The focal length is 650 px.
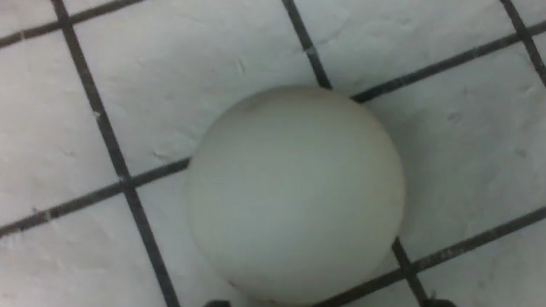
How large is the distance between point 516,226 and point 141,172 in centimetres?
8.2

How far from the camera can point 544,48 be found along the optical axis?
0.152m

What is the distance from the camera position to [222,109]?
14.6 centimetres

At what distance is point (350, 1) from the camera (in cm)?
15.4

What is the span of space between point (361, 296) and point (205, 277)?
33 millimetres

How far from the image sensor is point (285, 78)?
14.8 centimetres

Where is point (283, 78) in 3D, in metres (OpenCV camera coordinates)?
(0.002, -0.017, 0.148)

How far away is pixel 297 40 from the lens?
0.151 meters

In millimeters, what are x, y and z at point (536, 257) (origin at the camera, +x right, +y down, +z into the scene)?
(57, 23, 138)

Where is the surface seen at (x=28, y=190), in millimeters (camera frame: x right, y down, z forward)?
(-51, 8, 139)

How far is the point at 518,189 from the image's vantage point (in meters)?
0.142

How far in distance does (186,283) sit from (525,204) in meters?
0.076

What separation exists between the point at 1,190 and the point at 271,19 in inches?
2.72

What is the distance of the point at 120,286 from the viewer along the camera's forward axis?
134mm

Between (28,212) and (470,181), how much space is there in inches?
3.72

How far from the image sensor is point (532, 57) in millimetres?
152

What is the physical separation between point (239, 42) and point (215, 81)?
0.036 ft

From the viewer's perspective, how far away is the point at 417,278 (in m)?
0.136
